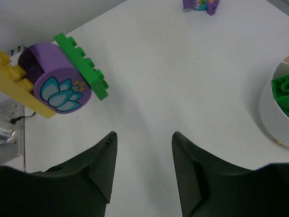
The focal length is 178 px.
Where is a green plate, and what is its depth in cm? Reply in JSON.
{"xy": [82, 65], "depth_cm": 14.4}
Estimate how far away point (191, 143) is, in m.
0.117
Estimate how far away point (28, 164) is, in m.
0.414
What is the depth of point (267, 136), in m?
0.301
